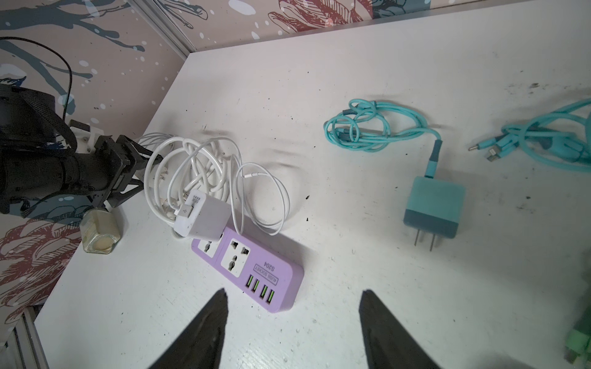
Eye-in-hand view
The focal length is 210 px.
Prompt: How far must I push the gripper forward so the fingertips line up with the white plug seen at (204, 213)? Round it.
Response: 14 centimetres

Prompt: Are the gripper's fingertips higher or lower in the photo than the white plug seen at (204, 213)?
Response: lower

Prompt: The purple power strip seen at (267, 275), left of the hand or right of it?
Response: left

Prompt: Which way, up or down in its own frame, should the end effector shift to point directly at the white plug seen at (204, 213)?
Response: down

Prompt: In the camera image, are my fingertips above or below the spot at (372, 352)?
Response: above

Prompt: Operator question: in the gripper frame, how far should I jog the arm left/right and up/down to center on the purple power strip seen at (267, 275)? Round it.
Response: 3 centimetres to the left; 10 centimetres down

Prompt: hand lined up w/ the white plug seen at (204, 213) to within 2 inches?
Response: no

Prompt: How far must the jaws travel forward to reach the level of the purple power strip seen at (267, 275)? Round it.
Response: 10 centimetres

